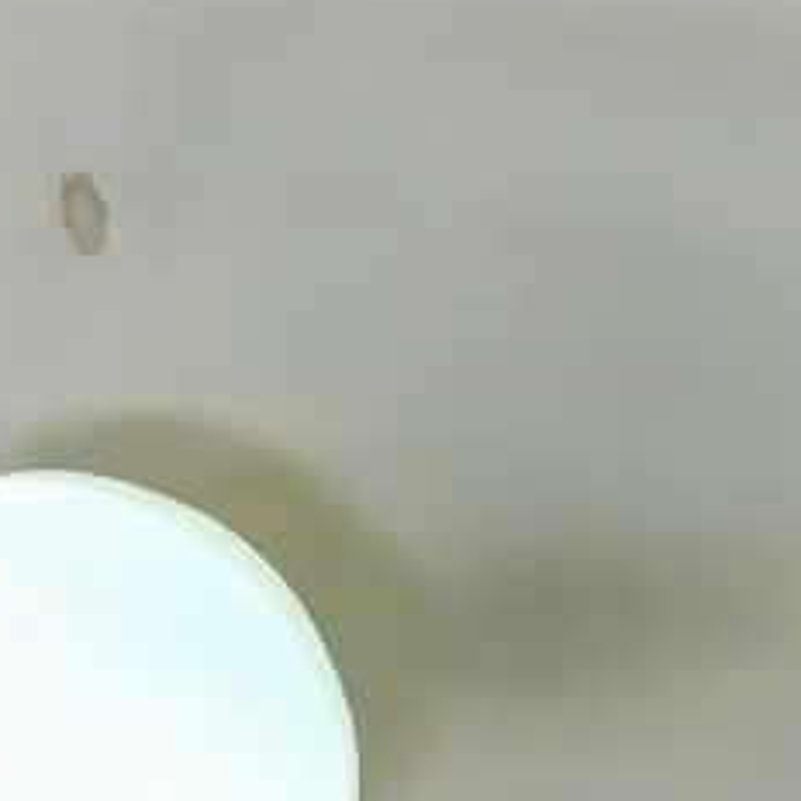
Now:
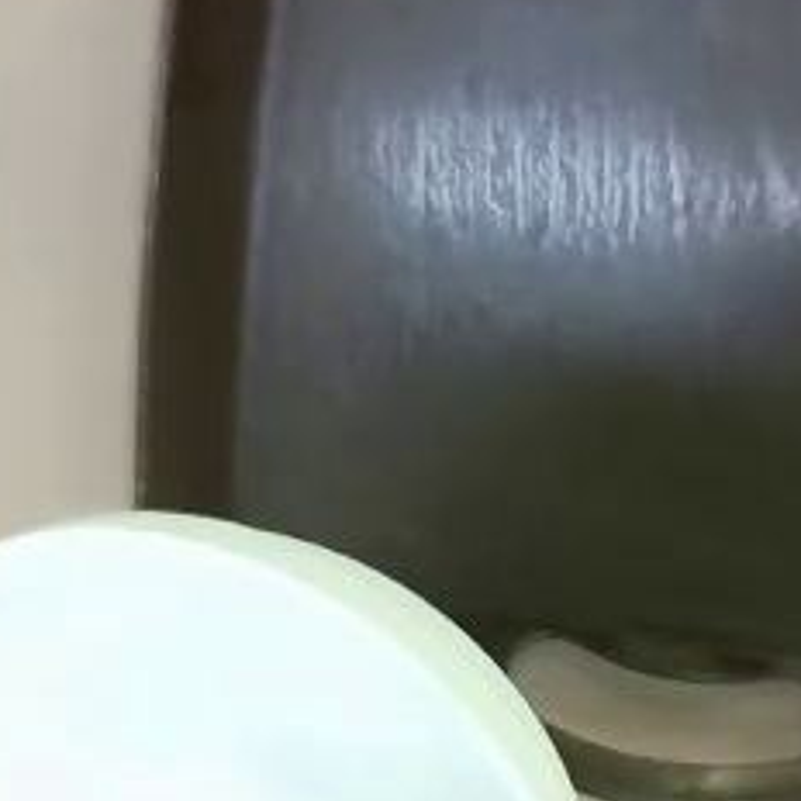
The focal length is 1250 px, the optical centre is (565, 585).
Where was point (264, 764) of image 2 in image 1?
out of view
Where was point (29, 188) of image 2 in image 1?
out of view
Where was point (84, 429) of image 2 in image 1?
out of view
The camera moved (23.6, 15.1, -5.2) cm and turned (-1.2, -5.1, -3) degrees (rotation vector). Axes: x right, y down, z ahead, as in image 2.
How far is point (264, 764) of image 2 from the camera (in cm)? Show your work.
In image 1: out of view, so can't triangulate
Estimated depth ≈ 16.1 cm
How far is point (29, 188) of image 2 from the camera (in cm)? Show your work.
In image 1: out of view, so can't triangulate
Estimated depth ≈ 31.2 cm
